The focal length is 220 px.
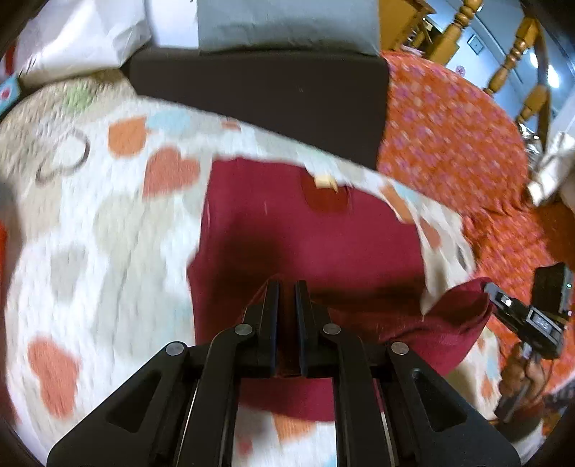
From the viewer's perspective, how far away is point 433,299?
14.40 inches

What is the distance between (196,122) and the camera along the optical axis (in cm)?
34.4

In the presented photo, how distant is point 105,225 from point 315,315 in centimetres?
26.0

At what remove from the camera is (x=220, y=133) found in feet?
1.148

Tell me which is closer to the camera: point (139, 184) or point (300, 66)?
point (139, 184)

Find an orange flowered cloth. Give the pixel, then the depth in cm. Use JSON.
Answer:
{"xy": [459, 143], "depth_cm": 39.0}

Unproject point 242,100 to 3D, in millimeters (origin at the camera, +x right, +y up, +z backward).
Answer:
(-85, 271, -380)

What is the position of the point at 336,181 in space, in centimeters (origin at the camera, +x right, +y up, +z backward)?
(9.7, 10.1, -39.6)

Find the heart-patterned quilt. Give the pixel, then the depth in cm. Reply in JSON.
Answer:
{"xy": [100, 230], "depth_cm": 19.9}

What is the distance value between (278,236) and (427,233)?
0.396 metres

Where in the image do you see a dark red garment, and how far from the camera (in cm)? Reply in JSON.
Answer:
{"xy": [306, 236], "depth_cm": 30.3}

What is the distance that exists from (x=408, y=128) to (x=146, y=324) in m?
0.575

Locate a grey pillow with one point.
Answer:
(287,25)

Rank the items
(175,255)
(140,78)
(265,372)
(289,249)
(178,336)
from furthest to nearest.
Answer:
(140,78) → (289,249) → (175,255) → (178,336) → (265,372)

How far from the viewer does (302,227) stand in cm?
30.8

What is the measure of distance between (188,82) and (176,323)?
437mm

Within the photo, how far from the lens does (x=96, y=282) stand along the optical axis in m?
0.173

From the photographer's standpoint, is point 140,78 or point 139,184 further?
point 140,78

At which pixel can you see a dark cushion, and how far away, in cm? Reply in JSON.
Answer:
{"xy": [259, 93], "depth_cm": 37.1}

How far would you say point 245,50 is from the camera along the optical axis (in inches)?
12.06

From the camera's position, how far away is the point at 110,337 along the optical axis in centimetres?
15.6

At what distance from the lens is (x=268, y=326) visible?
0.084m
